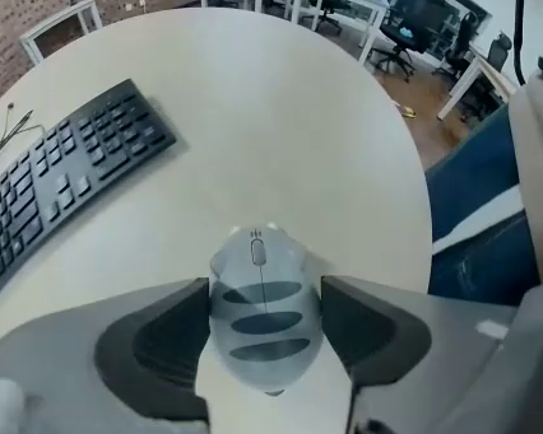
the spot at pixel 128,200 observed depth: 15 cm
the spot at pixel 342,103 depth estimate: 23 cm
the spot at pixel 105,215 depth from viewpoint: 14 cm
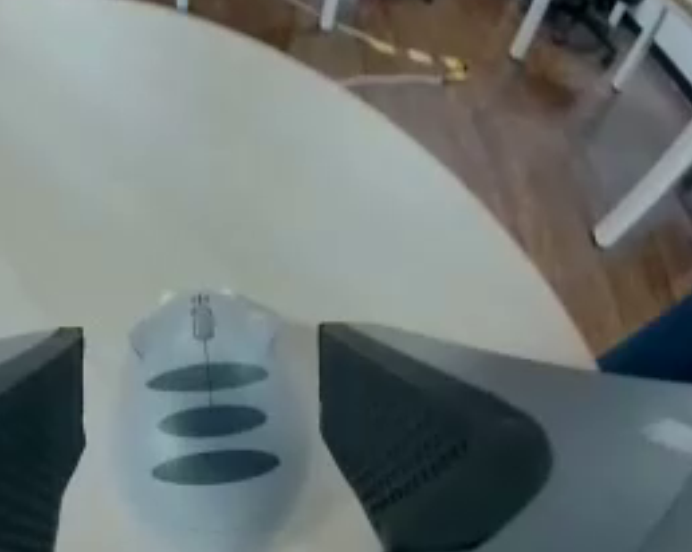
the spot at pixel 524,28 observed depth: 190 cm
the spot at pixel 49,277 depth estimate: 17 cm
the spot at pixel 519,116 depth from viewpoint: 180 cm
